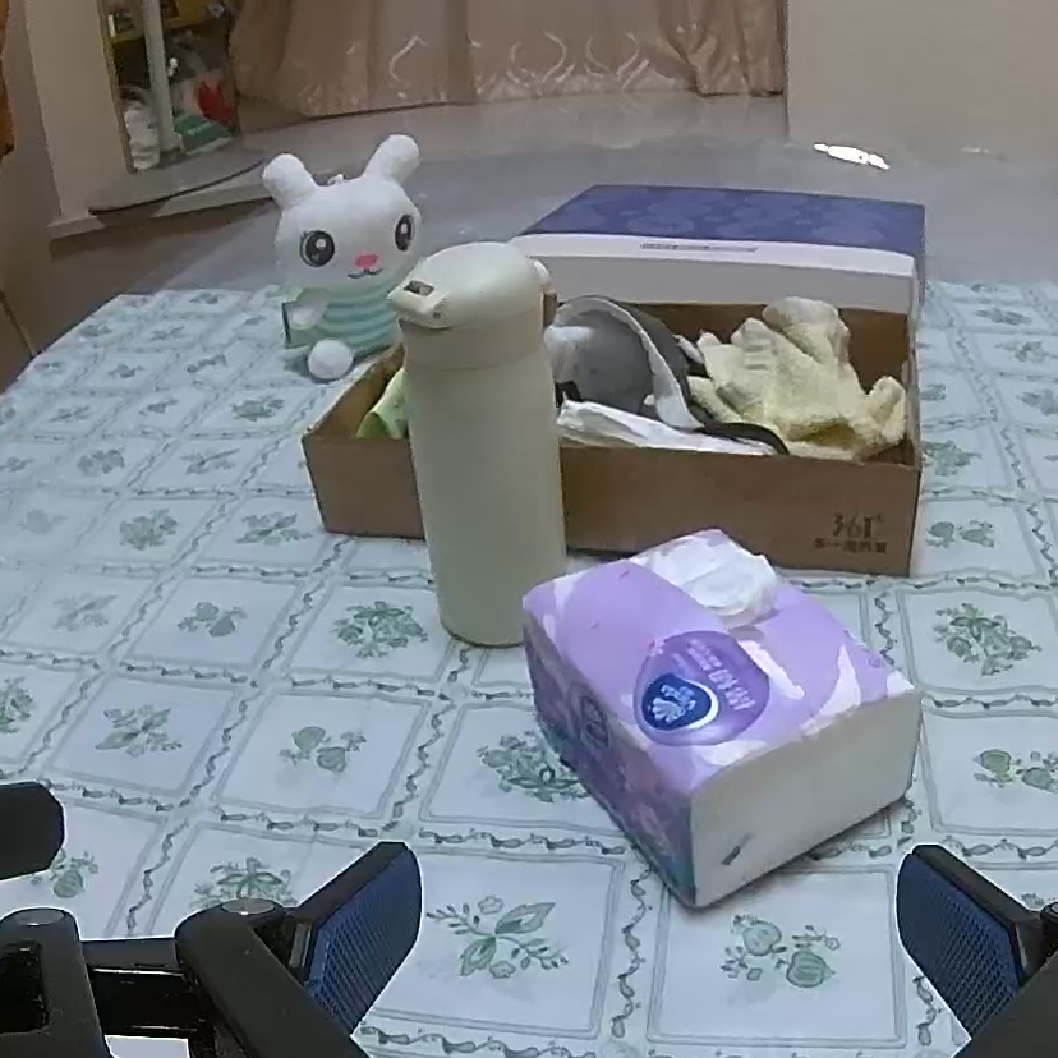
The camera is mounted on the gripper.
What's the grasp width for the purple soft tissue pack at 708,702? Around 12.0 cm
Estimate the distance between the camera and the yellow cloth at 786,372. Around 54.6 cm
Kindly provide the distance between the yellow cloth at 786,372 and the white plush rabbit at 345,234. Around 36.8 cm
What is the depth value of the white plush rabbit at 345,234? Around 66.0 cm
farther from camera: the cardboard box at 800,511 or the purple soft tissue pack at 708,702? The cardboard box
